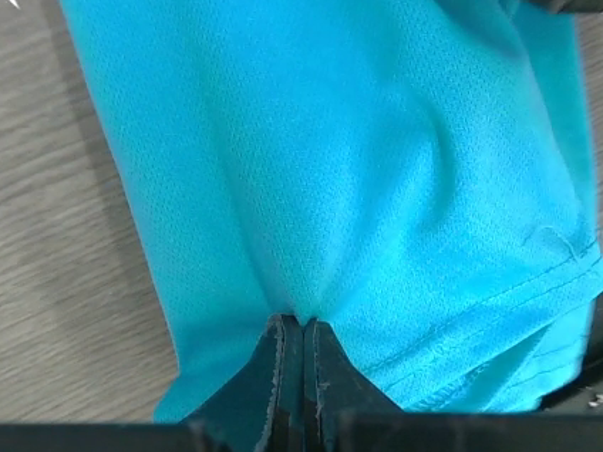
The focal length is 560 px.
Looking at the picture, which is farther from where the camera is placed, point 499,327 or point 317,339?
point 499,327

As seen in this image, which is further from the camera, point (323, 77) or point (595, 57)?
point (595, 57)

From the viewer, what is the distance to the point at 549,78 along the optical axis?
0.630ft

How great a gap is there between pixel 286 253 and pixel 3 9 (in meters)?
0.116

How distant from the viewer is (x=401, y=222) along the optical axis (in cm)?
14.8

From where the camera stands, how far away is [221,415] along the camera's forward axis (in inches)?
3.20

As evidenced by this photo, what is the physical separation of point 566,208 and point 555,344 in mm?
51

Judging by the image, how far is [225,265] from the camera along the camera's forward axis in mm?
157

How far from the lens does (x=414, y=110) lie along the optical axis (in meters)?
0.150

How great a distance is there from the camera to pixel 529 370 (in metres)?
0.181

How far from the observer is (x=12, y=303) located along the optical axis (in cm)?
18.2

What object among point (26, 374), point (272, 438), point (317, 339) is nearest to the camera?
point (272, 438)

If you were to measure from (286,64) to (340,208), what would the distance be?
4.1 cm

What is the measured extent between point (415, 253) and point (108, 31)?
0.108 metres

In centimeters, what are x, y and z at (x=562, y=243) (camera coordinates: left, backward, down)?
(-7.7, -16.2, 0.5)

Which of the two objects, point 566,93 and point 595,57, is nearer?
point 566,93

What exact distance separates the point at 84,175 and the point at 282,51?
0.254 feet

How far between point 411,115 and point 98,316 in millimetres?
121

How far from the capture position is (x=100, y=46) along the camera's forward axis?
0.165 m

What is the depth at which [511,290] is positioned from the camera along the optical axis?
161 millimetres

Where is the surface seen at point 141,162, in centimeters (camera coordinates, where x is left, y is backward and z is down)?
(4.6, -16.3, -1.8)

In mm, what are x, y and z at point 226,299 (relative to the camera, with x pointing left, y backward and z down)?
(21, -158, 21)

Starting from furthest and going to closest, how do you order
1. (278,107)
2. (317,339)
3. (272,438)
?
(278,107), (317,339), (272,438)
